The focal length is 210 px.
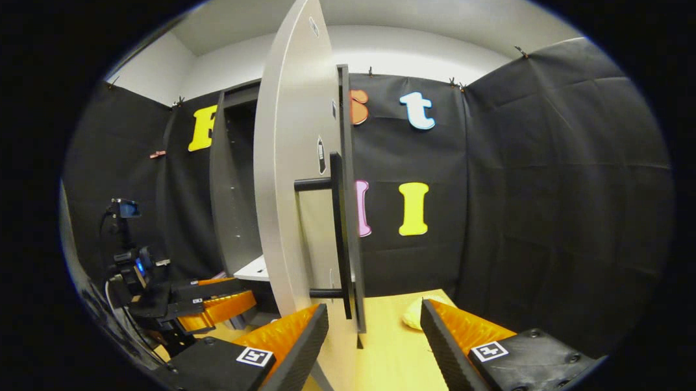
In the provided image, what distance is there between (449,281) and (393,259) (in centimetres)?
40.7

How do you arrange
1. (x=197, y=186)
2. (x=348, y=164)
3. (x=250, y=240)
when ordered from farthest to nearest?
1. (x=197, y=186)
2. (x=250, y=240)
3. (x=348, y=164)

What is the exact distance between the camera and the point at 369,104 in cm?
101.7

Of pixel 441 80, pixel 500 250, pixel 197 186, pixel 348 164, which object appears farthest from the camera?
pixel 441 80

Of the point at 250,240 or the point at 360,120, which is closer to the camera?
the point at 250,240

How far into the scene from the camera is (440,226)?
40.66 inches

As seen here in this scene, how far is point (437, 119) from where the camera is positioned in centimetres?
101.5

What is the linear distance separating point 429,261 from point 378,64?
4.569 feet

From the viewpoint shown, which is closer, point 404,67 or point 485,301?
point 485,301

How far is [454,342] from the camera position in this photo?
0.217 feet

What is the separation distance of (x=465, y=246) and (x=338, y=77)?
3.620ft

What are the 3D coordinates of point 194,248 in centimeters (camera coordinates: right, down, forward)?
(-85.3, 29.9, 88.2)

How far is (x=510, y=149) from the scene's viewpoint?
69.9 centimetres

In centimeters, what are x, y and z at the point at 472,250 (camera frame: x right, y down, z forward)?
(67.1, 33.2, 94.8)

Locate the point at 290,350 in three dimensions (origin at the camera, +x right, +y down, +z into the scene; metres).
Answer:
(-0.031, 0.084, 0.072)

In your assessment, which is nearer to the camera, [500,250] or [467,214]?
[500,250]

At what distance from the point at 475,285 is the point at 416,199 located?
645 mm

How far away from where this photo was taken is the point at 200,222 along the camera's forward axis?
0.893 metres

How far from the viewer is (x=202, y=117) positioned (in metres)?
0.930

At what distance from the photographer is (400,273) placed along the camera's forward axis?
1.053 m

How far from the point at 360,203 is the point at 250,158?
22.94 inches

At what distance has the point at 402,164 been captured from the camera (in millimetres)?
1029

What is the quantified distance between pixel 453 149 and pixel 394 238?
0.643 metres
